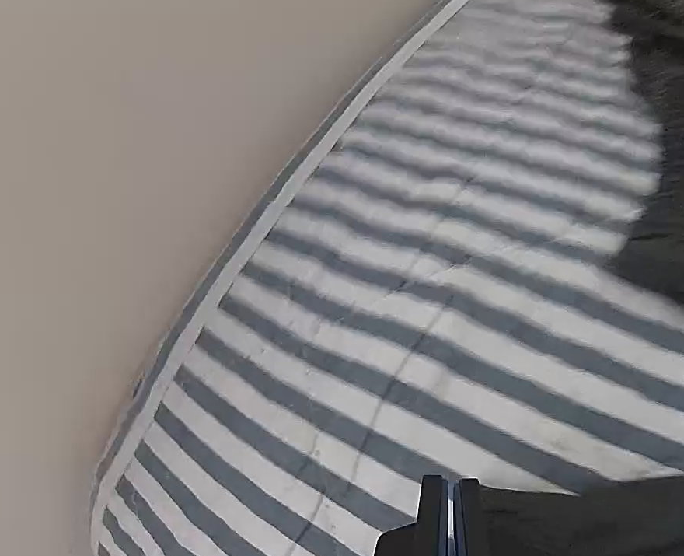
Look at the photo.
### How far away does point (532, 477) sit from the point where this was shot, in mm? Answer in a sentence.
From the viewpoint of this photo, point (532, 477) is 171 mm away.

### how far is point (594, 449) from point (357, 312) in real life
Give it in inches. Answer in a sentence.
The Euclidean distance from point (357, 312) to point (594, 449) measures 5.3 in.

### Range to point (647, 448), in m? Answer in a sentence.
Relative to the camera, point (647, 448) sits at a depth of 0.156 m.

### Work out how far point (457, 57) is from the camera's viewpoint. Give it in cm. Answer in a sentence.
The distance from the camera to point (457, 57) is 32.1 cm.

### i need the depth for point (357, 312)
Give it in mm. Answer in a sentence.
From where the picture was taken, point (357, 312) is about 247 mm away.

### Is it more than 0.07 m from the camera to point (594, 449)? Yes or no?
Yes

